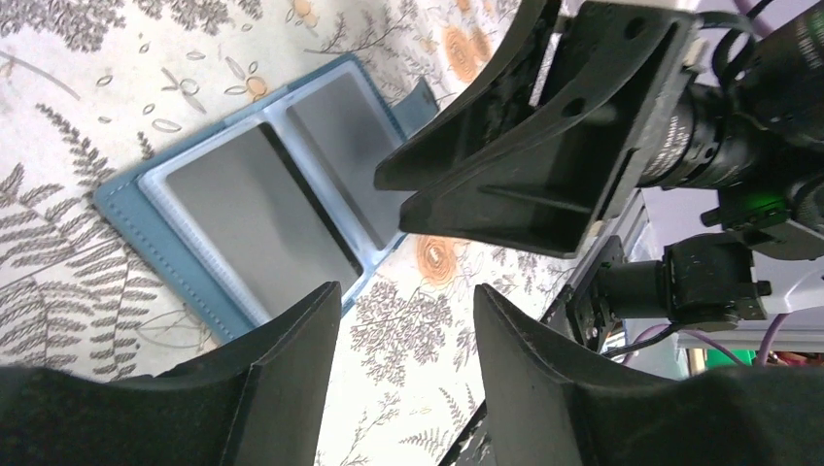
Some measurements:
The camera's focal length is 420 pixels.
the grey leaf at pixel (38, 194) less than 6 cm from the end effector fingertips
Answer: No.
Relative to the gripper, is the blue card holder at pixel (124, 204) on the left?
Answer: Yes.
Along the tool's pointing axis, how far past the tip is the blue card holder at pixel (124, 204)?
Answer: 0.019 m.
